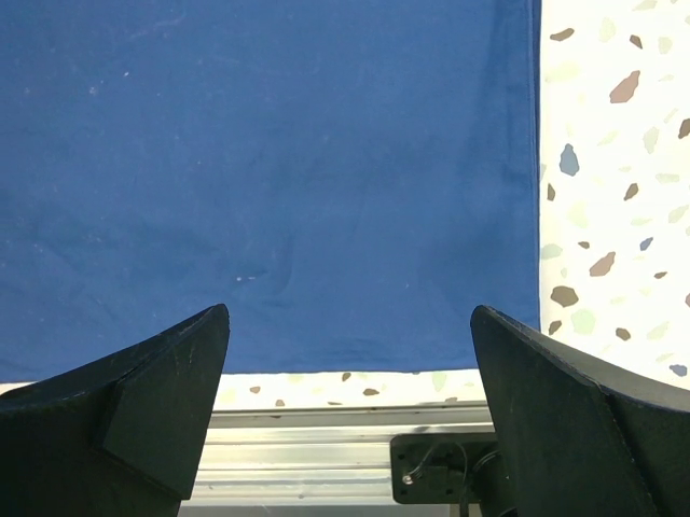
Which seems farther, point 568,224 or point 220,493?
point 220,493

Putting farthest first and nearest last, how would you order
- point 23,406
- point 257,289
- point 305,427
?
1. point 305,427
2. point 257,289
3. point 23,406

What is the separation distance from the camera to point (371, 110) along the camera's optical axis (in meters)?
0.274

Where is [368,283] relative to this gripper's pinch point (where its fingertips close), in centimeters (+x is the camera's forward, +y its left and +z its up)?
(16.4, -1.2, 0.4)

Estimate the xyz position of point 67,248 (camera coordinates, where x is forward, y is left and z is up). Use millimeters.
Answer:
(317, 217, 13)

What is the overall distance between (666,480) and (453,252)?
24.6 centimetres

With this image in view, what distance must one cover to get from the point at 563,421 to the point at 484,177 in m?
0.220

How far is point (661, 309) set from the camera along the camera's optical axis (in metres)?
0.316

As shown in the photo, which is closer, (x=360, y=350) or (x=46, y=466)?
(x=46, y=466)

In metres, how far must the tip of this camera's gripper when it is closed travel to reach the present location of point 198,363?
0.052

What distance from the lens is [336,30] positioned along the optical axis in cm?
26.0

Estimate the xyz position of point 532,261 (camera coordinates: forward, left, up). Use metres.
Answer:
(0.293, -0.123, 0.003)

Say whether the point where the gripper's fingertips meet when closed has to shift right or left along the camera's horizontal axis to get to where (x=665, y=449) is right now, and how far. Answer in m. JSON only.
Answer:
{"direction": "right", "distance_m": 0.044}

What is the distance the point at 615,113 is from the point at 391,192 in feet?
0.502

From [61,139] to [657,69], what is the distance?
0.394 meters

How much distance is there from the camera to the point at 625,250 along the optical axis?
303 millimetres

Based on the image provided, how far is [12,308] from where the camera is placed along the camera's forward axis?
340 mm

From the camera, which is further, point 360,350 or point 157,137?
point 360,350

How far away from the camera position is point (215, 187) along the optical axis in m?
0.296

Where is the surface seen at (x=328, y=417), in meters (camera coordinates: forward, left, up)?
(0.366, 0.022, -0.132)

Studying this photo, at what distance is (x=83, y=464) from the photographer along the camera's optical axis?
70 mm

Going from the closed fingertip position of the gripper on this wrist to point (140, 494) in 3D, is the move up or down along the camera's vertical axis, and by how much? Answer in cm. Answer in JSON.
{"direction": "down", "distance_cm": 3.1}

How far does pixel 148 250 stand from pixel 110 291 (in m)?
0.050

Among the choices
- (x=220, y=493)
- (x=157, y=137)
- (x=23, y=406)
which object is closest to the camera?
(x=23, y=406)

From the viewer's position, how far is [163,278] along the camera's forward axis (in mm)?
323

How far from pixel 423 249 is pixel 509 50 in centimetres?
13.6

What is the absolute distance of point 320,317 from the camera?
325 mm
